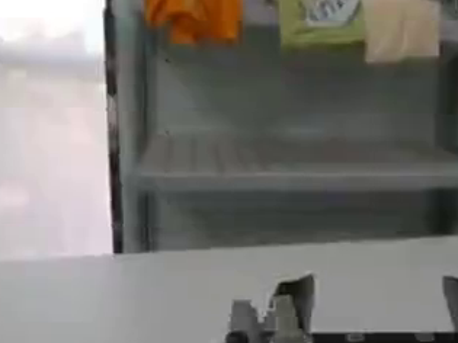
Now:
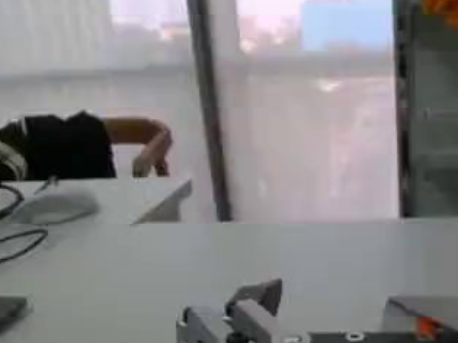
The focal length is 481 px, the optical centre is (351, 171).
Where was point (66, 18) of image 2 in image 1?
out of view
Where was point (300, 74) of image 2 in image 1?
[19, 74]
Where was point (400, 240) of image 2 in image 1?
[13, 288]
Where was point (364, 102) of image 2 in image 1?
[102, 113]
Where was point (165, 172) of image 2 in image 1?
out of view
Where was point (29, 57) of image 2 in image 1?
out of view
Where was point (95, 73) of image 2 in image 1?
out of view
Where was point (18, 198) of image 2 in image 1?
out of view
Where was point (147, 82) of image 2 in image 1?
out of view
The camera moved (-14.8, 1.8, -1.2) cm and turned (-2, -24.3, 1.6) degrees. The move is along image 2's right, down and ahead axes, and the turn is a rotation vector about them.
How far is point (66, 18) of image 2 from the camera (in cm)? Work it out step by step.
Match in image 1: out of view, so can't triangulate
Depth ≈ 176.4 cm
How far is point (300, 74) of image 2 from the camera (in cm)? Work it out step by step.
Match in image 1: (19, 74)
Lens distortion: too large to triangulate
Depth ≈ 171.1 cm
